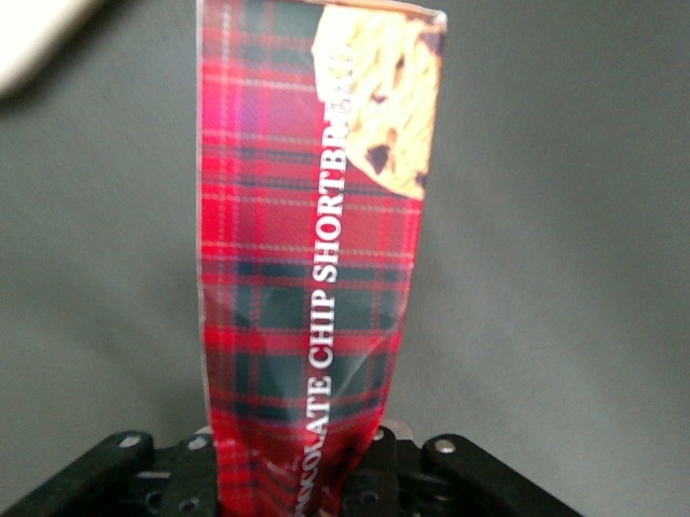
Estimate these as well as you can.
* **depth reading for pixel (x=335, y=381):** 8.5 centimeters
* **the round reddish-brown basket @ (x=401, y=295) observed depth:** No round reddish-brown basket in this image
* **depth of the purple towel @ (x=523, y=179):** No purple towel in this image
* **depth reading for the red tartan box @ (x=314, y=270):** 8.0 centimeters
